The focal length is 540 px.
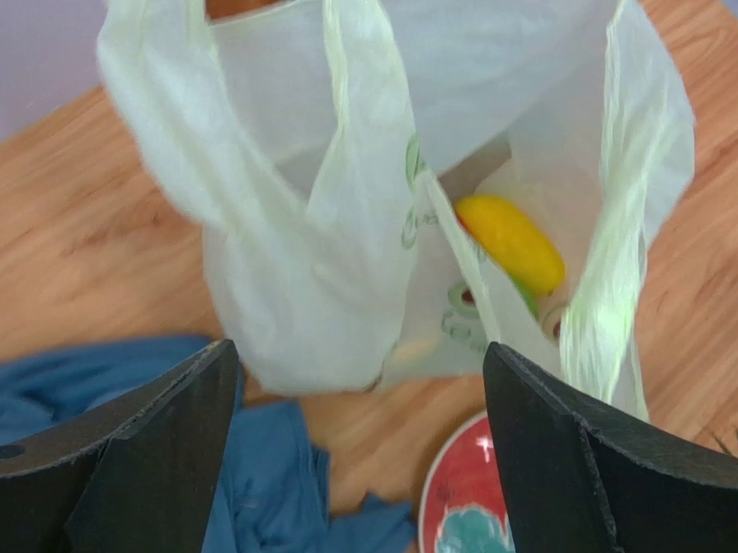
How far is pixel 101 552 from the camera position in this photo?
0.233ft

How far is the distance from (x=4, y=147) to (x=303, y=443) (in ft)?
1.303

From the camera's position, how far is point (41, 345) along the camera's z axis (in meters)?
0.465

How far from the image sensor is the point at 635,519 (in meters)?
0.067

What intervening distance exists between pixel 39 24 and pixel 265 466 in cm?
40.7

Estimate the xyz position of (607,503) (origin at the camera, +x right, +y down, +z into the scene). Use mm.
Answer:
(34, 32, 74)

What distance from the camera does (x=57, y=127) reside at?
1.687ft

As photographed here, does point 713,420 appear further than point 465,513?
Yes

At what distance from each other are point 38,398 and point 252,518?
0.649ft

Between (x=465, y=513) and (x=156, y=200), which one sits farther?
(x=156, y=200)

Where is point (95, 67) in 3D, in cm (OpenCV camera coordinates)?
(-26.3, -20.1, 51.1)

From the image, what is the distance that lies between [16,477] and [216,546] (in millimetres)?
405

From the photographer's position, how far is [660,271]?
552 millimetres

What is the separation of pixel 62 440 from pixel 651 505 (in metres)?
0.080

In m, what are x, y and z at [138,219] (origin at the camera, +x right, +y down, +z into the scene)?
(-0.217, -0.054, 0.502)

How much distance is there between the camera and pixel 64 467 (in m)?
0.063

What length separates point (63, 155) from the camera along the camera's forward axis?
508 mm

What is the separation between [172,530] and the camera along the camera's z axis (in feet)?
0.321

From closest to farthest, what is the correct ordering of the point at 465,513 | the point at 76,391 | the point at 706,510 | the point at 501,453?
the point at 706,510 → the point at 501,453 → the point at 76,391 → the point at 465,513

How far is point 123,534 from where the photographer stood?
0.078 m

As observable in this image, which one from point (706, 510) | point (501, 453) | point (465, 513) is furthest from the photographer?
point (465, 513)

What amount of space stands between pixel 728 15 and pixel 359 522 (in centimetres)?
70.6

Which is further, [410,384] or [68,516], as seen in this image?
[410,384]
